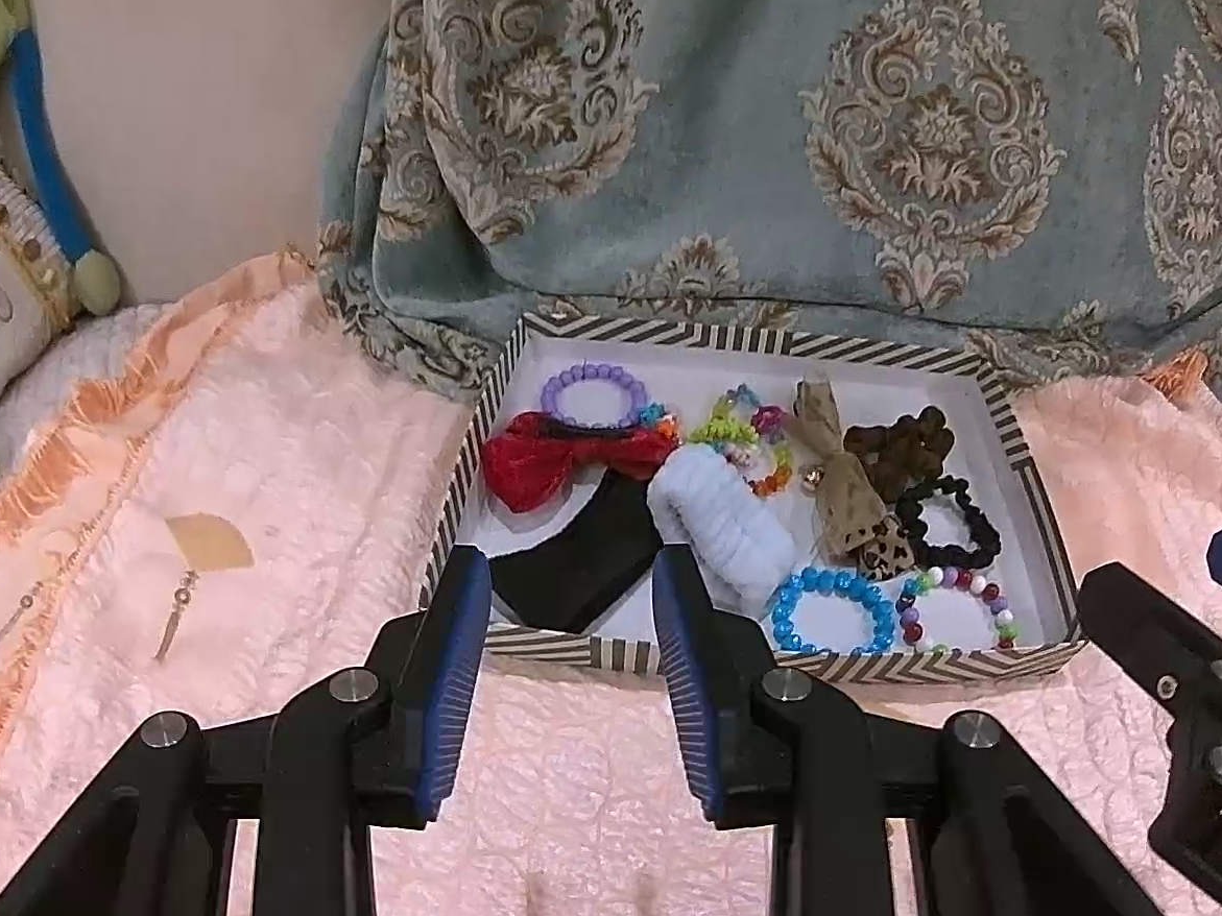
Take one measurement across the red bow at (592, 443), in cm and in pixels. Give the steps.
True size ≈ 11.1 cm
Endpoints: (483, 475), (669, 421)
Apparent size = sqrt((669 - 483)^2 + (475 - 421)^2) = 194 px
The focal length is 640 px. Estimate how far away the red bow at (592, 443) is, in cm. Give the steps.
Depth = focal length * true size / apparent size = 640 * 11.1 / 194 = 36.6 cm
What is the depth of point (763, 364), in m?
0.418
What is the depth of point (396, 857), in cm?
20.2
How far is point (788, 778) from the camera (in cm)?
6.4
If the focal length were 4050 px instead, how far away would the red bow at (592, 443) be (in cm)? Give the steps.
Depth = focal length * true size / apparent size = 4050 * 11.1 / 194 = 231.7 cm
